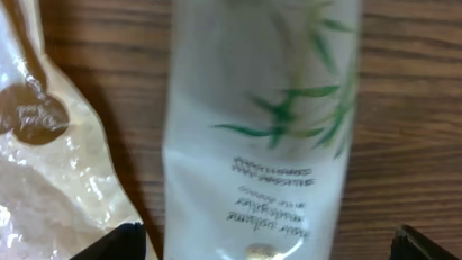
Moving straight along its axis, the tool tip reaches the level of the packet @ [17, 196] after 47 mm.
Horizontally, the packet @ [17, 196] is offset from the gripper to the left.
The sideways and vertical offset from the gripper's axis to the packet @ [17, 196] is 101 mm left and 22 mm down.
